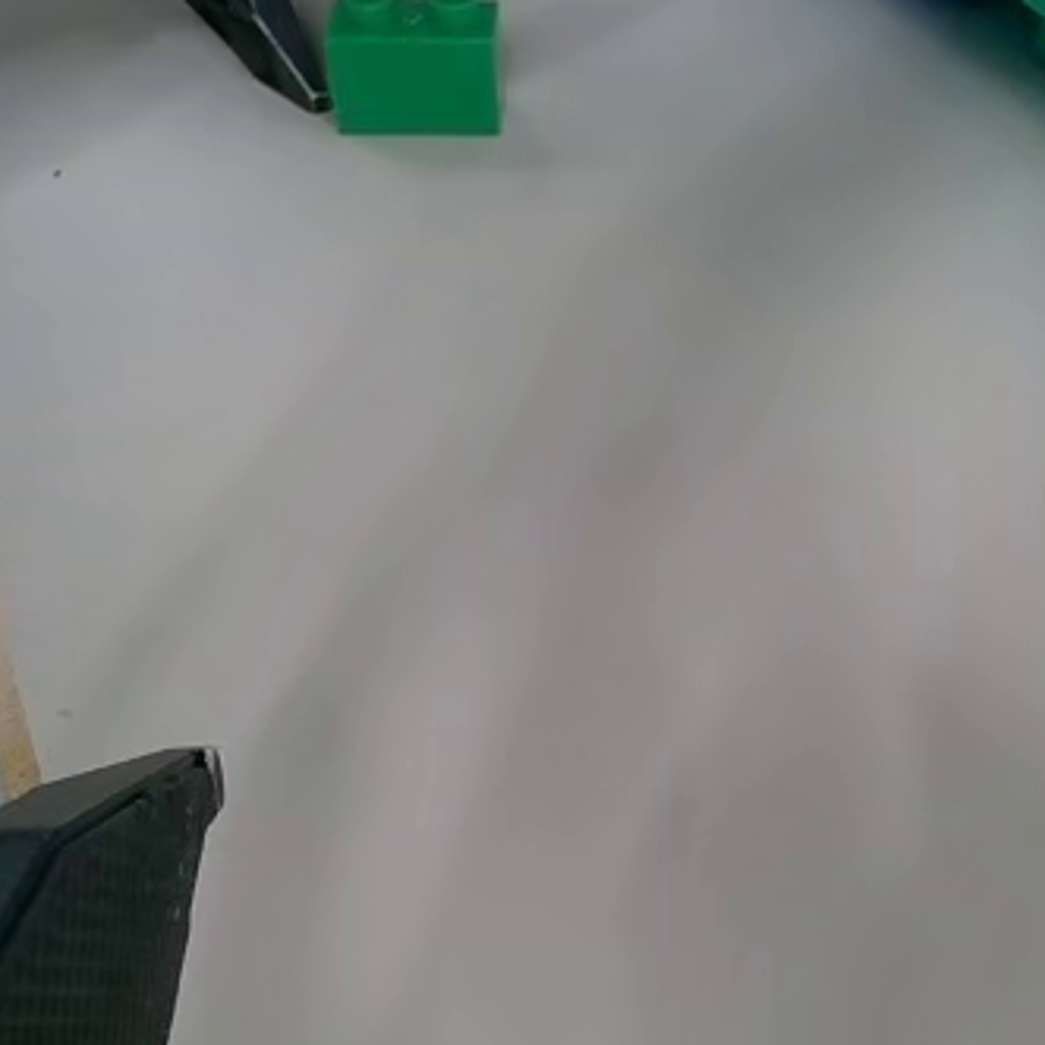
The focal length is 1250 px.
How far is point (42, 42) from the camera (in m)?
0.26
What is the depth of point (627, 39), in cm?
26.2
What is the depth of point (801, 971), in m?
0.14
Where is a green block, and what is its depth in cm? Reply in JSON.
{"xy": [413, 67], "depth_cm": 22.8}
